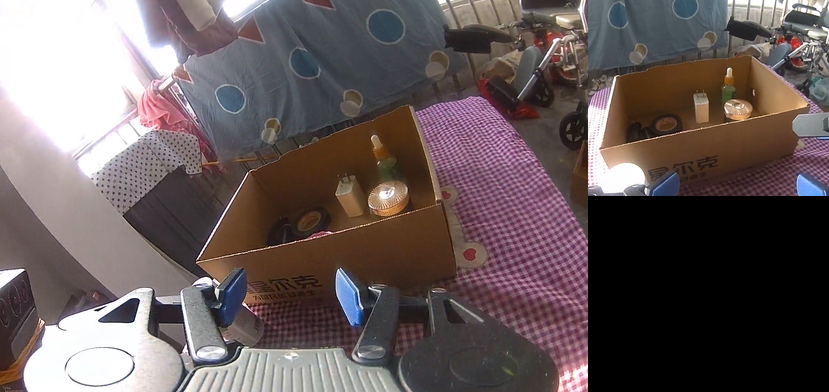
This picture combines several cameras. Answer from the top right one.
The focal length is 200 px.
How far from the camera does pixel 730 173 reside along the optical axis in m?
0.292

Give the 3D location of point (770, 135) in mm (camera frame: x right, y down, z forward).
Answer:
(87, 52, 269)

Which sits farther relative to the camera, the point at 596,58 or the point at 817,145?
the point at 596,58

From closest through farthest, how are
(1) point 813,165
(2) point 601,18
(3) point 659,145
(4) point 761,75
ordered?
(3) point 659,145
(1) point 813,165
(4) point 761,75
(2) point 601,18

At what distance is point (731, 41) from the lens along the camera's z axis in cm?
170.5

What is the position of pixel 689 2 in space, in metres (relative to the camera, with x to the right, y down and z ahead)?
(-0.161, -0.709, 1.381)

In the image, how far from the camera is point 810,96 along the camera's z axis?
1211 mm

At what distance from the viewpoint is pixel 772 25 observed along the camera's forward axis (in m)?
1.721

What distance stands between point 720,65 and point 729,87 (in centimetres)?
5.0

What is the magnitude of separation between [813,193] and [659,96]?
35.9cm

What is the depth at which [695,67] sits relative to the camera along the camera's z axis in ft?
1.327

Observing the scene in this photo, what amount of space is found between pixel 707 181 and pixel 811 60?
3.501 ft

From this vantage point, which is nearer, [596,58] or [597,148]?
[597,148]

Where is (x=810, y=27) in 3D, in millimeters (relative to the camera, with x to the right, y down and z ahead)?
(719, -544, 1282)

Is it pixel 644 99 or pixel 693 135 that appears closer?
pixel 693 135

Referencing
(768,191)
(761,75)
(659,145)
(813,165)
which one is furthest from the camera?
(761,75)

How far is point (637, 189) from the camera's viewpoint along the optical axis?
3.50 inches

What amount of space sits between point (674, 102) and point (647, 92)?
63mm

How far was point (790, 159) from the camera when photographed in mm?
308

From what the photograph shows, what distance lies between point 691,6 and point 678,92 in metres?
1.194

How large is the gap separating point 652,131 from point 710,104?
147mm

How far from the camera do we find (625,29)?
1321 mm

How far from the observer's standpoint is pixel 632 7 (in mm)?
1262
